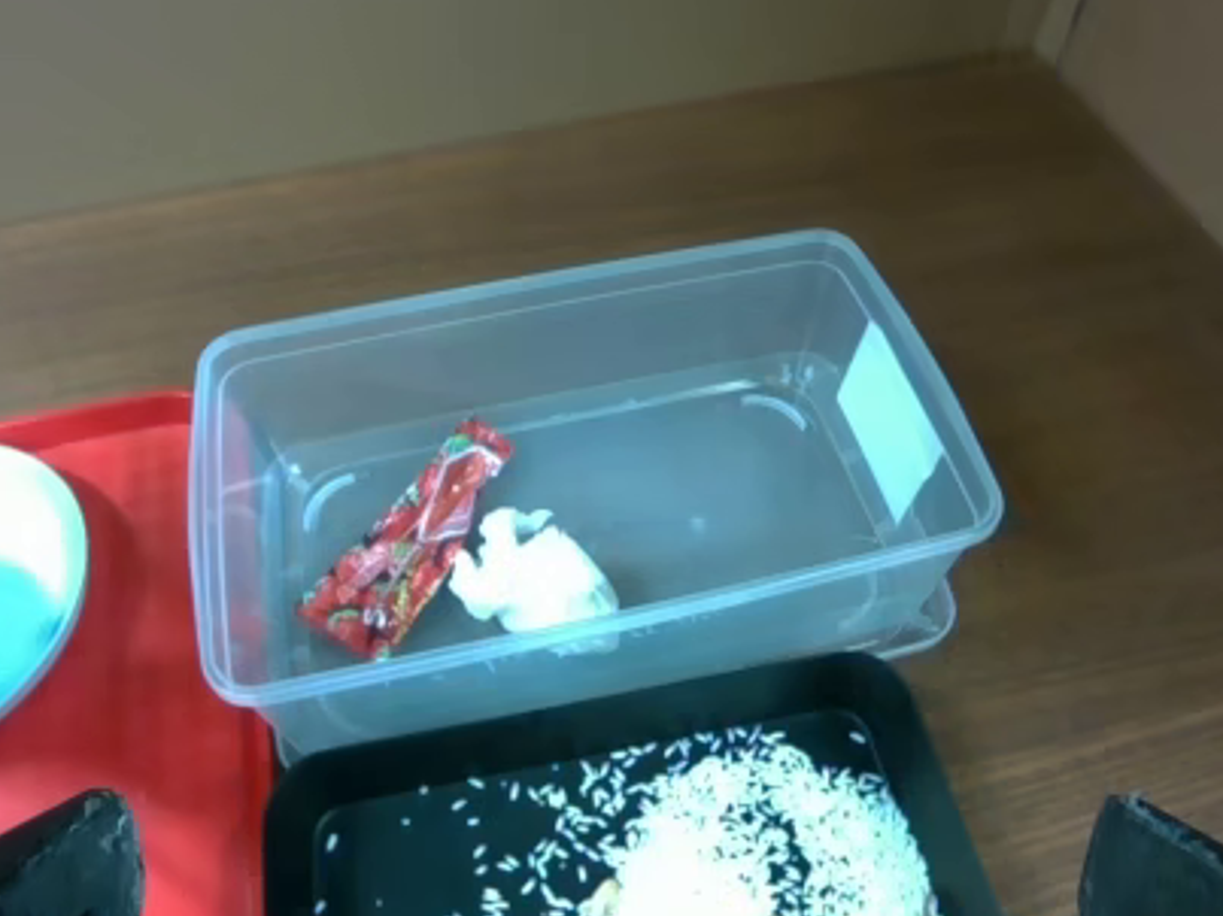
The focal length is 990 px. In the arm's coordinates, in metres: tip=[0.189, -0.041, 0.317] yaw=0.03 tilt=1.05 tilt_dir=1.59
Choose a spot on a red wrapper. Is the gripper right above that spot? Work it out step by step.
Red wrapper: pixel (365, 602)
Going straight down, the gripper lands: below the image
Gap right in the image: about -0.110 m
Gap up in the image: about 0.191 m
Image right, in the arm's axes = (cos(yaw), sin(yaw)) = (cos(0.03), sin(0.03)) = (1.000, 0.030)
Image up, in the arm's axes = (-sin(yaw), cos(yaw)) = (-0.030, 1.000)
Move = gap right * image right + gap up * image up = -0.110 * (1.000, 0.030) + 0.191 * (-0.030, 1.000) = (-0.116, 0.188) m
Target = tip + move = (0.189, -0.041) + (-0.116, 0.188) = (0.073, 0.147) m
Distance to move = sqrt((-0.116)^2 + 0.188^2) = 0.221 m
Lined up (within 0.02 m)? 0.221 >= 0.02, so no
